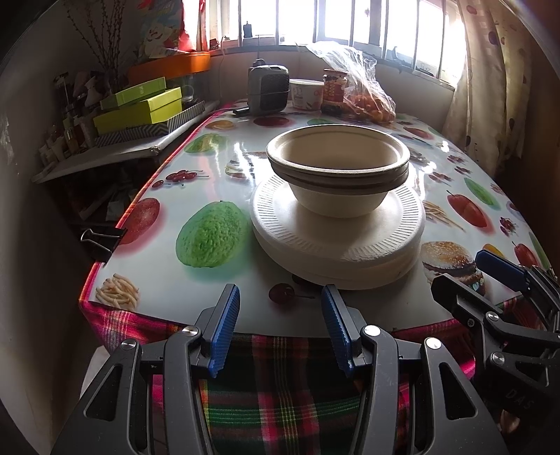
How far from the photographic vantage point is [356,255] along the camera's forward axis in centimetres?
15.0

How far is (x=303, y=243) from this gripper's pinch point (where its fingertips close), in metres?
0.05

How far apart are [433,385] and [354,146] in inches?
9.06

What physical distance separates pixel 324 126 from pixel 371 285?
0.18 meters

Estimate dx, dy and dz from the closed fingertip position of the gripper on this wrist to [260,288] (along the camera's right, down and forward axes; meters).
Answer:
(-0.014, 0.007, 0.033)

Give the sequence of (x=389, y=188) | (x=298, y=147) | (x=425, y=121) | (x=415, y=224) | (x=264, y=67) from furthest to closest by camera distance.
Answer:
(x=425, y=121) > (x=264, y=67) > (x=298, y=147) > (x=415, y=224) > (x=389, y=188)

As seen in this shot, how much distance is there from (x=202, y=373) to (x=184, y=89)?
770 mm

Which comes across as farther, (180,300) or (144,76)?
(144,76)

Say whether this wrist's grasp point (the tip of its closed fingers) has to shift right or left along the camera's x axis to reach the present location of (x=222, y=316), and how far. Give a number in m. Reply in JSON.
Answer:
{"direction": "left", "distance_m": 0.025}

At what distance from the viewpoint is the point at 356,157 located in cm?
21.7

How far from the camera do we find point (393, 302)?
0.15 m

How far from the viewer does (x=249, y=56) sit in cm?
60.0

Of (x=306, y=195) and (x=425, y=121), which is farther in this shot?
(x=425, y=121)

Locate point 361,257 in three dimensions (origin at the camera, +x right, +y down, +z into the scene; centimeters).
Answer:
(5.9, 1.6, 14.7)

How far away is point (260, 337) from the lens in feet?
0.45

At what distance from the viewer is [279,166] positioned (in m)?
0.16

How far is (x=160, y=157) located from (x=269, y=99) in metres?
0.30

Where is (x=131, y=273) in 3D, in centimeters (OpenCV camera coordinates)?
(-14.1, 3.7, 16.9)

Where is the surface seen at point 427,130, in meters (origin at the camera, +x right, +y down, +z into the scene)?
(0.491, -0.345, 0.520)

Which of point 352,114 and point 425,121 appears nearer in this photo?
point 352,114

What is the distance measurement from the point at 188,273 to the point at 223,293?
3.15 inches

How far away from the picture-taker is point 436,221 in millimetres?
219

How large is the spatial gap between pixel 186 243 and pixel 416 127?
2.409 ft

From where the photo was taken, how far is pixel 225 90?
2.267 ft

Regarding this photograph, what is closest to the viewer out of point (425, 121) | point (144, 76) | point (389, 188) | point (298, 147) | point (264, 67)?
point (389, 188)

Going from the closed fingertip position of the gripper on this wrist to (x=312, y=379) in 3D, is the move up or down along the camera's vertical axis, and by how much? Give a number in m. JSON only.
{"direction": "down", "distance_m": 0.069}

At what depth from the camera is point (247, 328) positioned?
142 millimetres
